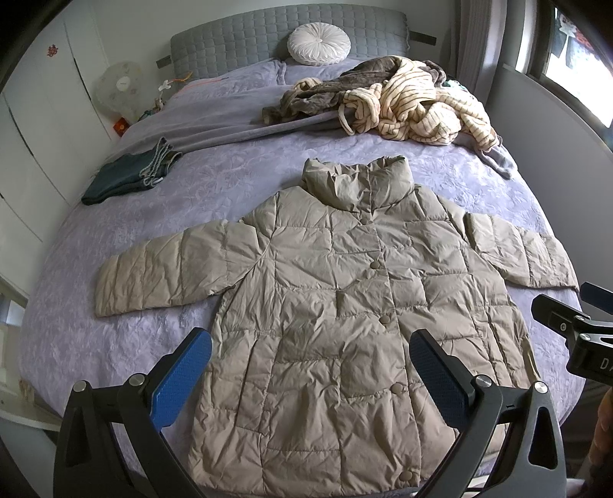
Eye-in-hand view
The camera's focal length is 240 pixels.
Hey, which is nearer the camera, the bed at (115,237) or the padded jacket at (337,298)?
Looking at the bed at (115,237) and the padded jacket at (337,298), what sits nearer the lens is the padded jacket.
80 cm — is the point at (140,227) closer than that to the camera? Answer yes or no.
Yes
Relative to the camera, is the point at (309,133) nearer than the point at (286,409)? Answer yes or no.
No
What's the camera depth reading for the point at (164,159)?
From the lens, the point at (164,159) is about 59.6 cm away.
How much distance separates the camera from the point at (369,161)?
The point at (369,161) appears at a camera distance of 55.3 cm.
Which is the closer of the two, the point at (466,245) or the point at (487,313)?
The nearer to the camera, of the point at (466,245) and the point at (487,313), is the point at (487,313).
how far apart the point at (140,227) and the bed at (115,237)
Straight-line distance, the point at (140,227) to the bed at (115,237): 9.6 cm.
